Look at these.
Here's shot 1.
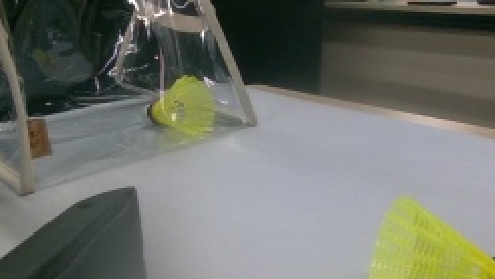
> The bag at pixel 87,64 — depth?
438 millimeters.
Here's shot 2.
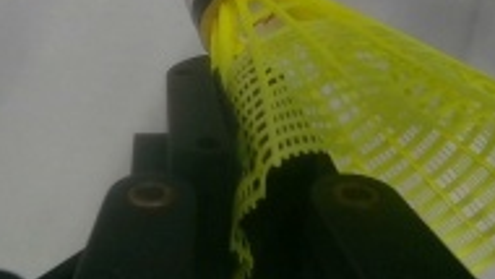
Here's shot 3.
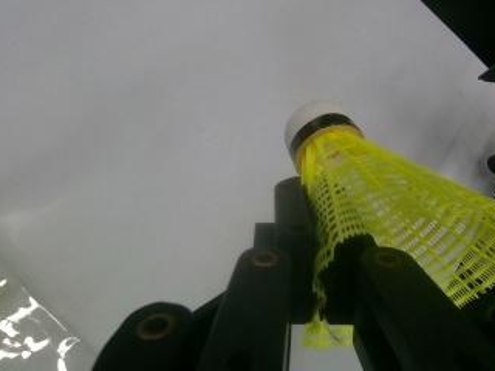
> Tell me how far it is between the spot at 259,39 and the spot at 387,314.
352 millimeters.
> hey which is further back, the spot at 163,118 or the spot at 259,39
The spot at 259,39.
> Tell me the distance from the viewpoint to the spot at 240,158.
314 millimeters.
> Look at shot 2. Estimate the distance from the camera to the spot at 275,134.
84 millimeters.
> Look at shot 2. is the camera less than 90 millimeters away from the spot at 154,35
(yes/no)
No.
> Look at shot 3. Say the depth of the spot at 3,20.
293 millimeters.
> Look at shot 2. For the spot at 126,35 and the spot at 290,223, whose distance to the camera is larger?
The spot at 126,35.
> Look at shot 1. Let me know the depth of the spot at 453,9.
1388 millimeters.
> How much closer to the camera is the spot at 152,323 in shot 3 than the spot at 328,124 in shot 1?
448 millimeters.
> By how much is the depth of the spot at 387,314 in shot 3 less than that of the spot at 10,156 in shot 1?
347 millimeters.
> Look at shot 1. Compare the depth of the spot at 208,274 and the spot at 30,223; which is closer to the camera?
The spot at 208,274.
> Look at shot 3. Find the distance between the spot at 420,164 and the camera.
372 millimeters.
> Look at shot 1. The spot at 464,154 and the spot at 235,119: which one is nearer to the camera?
The spot at 464,154.
